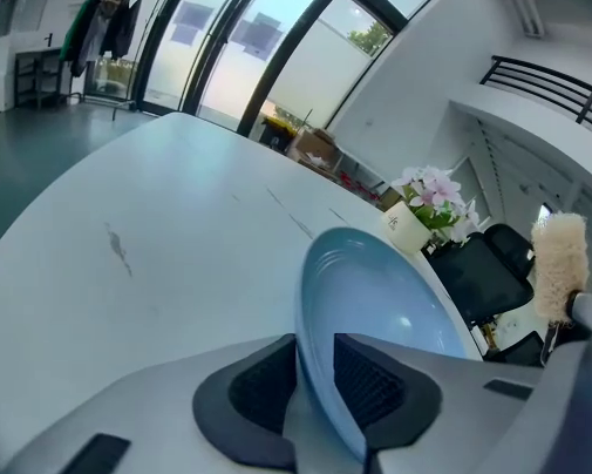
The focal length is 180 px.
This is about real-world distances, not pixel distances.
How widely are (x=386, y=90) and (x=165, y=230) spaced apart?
2.709 metres

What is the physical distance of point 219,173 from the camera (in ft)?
0.689

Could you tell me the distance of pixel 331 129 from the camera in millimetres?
2102

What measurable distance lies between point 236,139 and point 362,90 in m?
2.312

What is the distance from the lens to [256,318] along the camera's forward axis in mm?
113

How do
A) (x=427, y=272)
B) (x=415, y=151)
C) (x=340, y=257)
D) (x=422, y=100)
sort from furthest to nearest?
(x=415, y=151) > (x=422, y=100) > (x=427, y=272) > (x=340, y=257)

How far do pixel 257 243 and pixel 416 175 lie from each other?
341 mm

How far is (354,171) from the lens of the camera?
209.3 cm

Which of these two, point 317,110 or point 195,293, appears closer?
point 195,293

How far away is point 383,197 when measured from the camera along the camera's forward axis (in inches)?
98.56

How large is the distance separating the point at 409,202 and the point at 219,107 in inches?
101.63

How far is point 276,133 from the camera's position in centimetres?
195.8

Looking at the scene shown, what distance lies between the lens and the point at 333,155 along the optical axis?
76.66 inches

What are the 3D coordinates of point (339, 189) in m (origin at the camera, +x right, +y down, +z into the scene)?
(0.108, -0.121, 0.431)

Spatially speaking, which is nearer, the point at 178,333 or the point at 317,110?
the point at 178,333

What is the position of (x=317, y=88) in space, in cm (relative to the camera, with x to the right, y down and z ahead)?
(22.9, -191.7, 191.1)

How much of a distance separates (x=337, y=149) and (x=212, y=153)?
78.64 inches

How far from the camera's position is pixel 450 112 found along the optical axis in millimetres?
1787

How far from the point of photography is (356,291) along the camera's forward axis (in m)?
0.149

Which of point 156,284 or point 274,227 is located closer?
point 156,284

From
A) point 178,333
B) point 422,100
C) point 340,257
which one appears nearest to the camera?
point 178,333

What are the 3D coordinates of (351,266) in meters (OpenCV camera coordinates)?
(0.051, 0.028, 0.158)

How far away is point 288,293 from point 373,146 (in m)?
2.686
